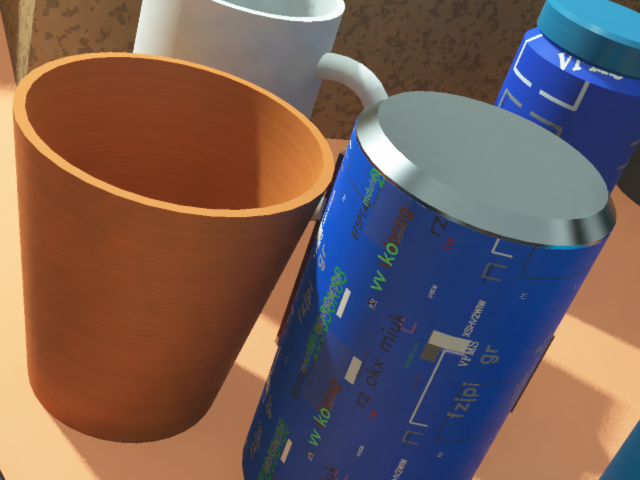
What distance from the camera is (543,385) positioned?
34.5 centimetres

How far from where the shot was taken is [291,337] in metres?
0.231

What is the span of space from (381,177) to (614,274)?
11.16 inches

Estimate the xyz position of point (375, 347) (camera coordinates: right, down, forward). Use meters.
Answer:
(0.013, 0.025, 0.205)

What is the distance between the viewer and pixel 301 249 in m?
0.375

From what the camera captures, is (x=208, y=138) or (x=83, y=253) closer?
(x=83, y=253)

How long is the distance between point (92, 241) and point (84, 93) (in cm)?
6.6

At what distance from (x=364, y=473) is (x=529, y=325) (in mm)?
59

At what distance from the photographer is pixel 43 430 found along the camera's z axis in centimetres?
25.6

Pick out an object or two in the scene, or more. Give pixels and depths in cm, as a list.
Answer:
- cup [145,266]: 21.3 cm

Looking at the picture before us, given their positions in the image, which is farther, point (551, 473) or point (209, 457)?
point (551, 473)

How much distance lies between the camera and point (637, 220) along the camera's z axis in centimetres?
50.1

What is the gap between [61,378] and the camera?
248 millimetres

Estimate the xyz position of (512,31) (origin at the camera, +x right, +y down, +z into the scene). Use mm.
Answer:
(104, -113, 473)

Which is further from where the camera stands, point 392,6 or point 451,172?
point 392,6

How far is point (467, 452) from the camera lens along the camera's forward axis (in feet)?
0.736

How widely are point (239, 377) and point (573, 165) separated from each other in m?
0.139

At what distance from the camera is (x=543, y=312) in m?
0.199
